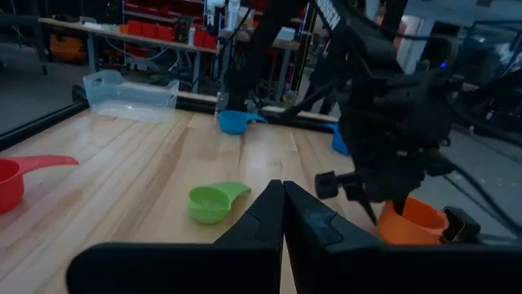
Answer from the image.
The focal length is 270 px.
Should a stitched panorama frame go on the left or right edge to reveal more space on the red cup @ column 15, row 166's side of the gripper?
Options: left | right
left
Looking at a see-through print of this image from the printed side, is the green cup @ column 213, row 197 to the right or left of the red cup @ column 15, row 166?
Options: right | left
right
